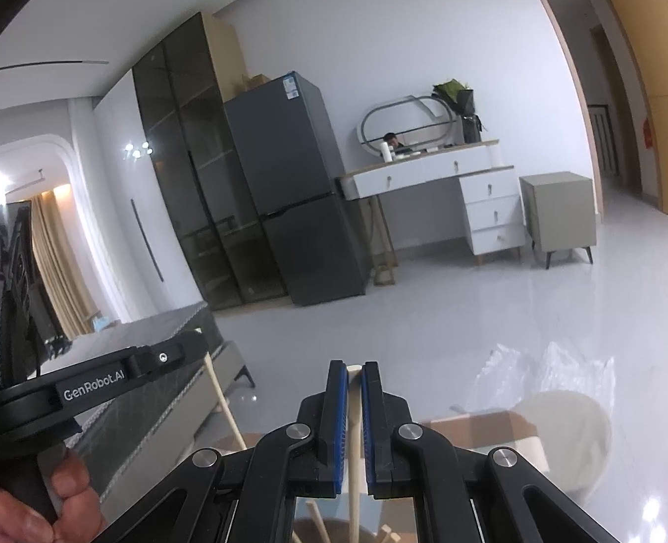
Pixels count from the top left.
<question>Depth of pixel (x=267, y=163) from the viewer?</question>
<answer>1.66 m</answer>
<question>Depth of pixel (x=162, y=218) from the viewer?</question>
<answer>2.13 m</answer>
<question>Depth of pixel (x=318, y=247) from the viewer?</question>
<answer>1.79 m</answer>
<question>Depth of pixel (x=340, y=266) from the viewer?</question>
<answer>1.82 m</answer>
